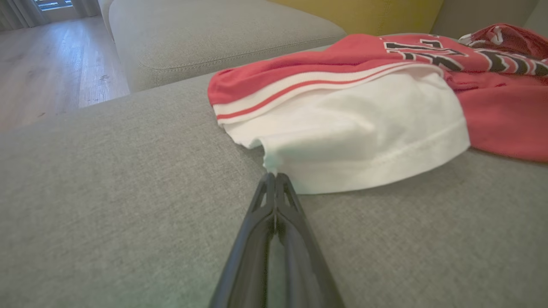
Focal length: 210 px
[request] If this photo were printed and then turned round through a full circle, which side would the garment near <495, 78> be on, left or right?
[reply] Right
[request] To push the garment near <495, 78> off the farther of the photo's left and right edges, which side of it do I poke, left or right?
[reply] Right
